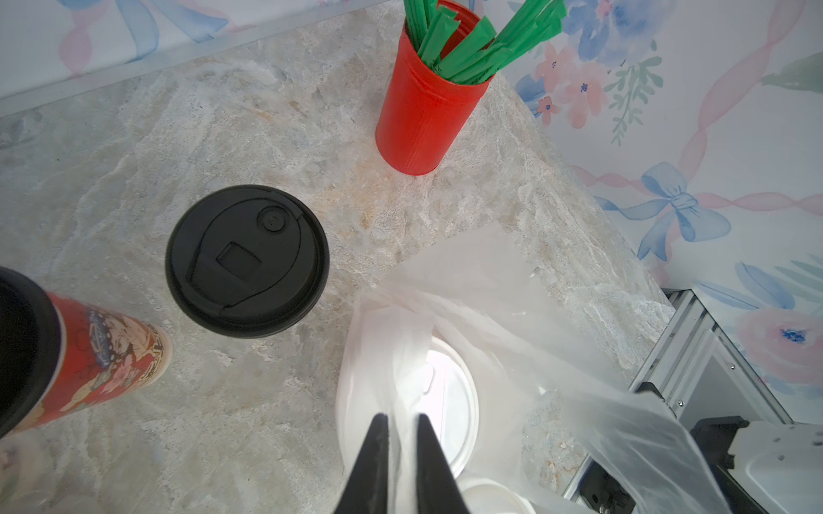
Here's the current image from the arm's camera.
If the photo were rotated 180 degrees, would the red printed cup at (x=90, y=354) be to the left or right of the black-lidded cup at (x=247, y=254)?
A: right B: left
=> A
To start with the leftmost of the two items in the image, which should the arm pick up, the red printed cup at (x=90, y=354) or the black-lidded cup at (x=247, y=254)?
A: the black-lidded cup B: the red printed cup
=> B
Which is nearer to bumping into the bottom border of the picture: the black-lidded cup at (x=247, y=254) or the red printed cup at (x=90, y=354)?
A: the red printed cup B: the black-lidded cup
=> A
